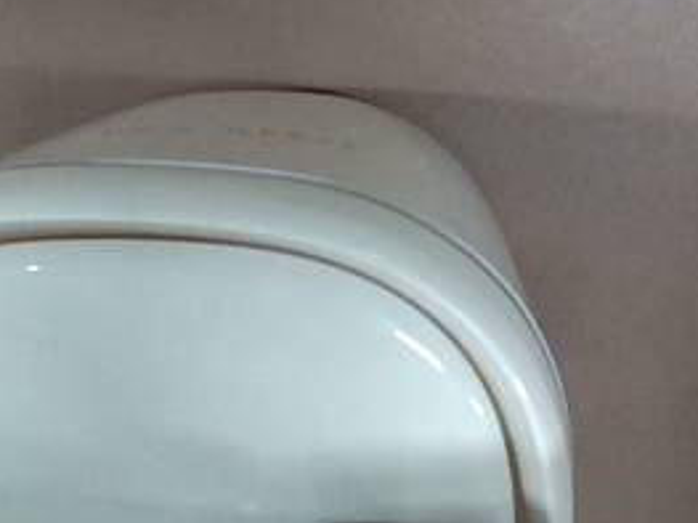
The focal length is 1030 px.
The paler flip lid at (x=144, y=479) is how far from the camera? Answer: 0.158m
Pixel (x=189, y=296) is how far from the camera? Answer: 0.150m
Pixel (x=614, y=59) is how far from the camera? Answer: 0.267m
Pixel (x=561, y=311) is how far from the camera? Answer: 0.289m
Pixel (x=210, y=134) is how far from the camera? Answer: 0.190m
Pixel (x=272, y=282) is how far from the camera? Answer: 0.148m
